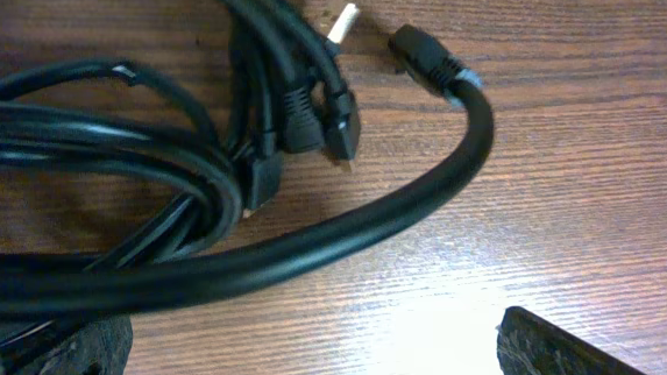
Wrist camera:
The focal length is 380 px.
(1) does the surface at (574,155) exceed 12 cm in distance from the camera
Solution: Yep
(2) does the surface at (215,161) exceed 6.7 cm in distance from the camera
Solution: Yep
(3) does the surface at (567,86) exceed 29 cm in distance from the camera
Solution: Nope
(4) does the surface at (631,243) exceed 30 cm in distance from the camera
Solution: Nope
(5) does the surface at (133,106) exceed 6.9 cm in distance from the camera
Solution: Yep
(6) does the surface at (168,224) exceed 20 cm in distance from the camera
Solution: Nope
